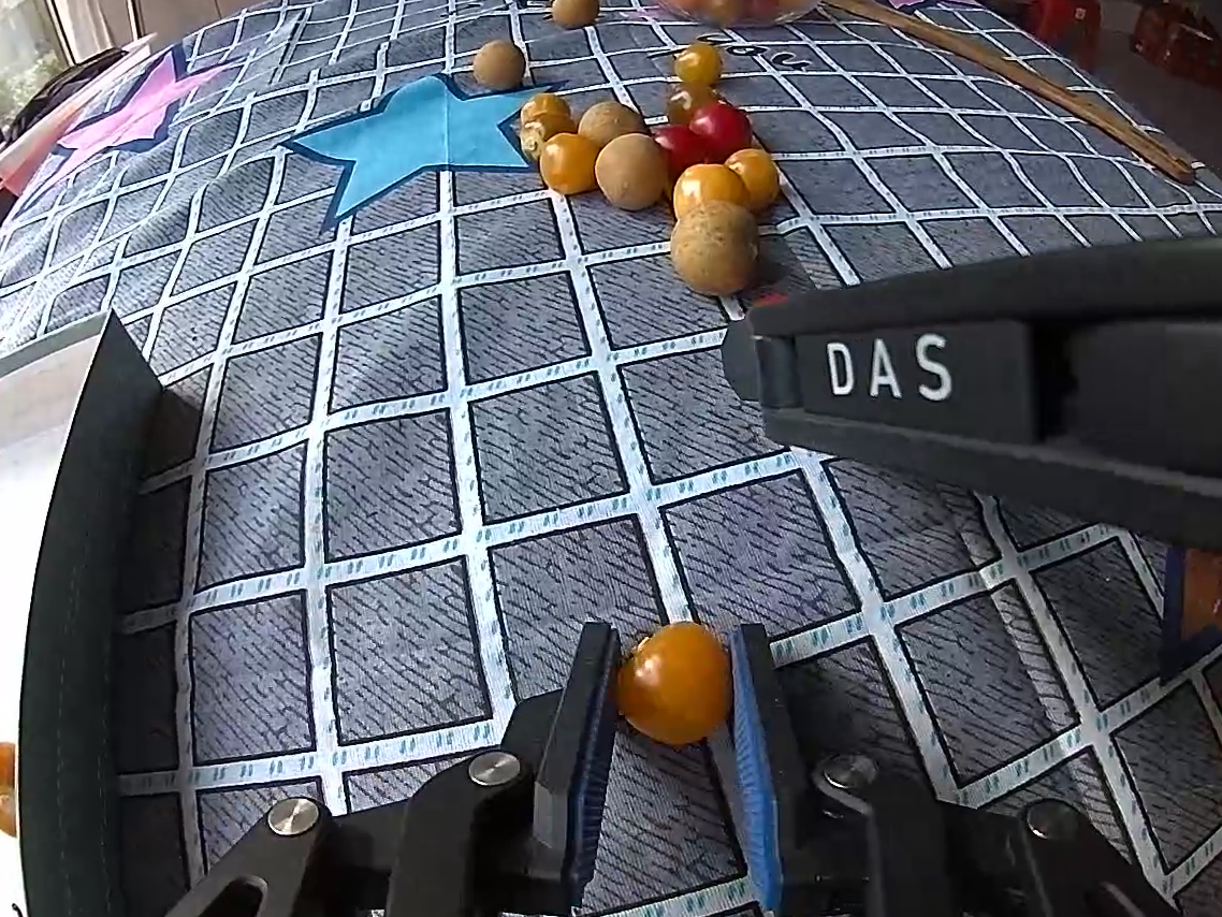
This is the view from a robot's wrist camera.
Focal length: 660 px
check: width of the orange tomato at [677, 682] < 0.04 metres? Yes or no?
Yes.
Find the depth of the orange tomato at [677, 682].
0.107 metres.
